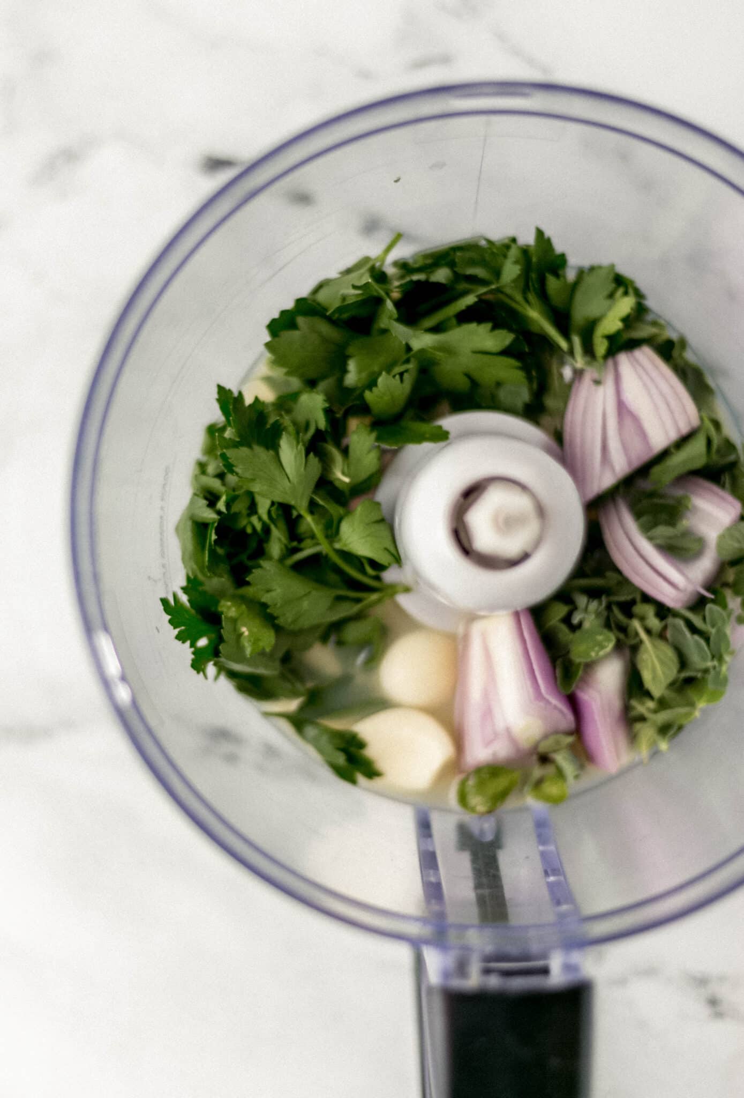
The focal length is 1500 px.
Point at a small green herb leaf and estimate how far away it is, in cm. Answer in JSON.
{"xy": [194, 628], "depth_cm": 38.3}
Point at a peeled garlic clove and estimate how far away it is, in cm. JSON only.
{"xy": [406, 747], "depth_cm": 40.8}
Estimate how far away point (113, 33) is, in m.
0.449
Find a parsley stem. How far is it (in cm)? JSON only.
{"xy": [338, 556], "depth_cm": 38.9}
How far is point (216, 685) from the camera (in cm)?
41.0
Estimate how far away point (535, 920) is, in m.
0.394
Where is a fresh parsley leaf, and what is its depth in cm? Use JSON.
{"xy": [466, 357], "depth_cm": 38.8}
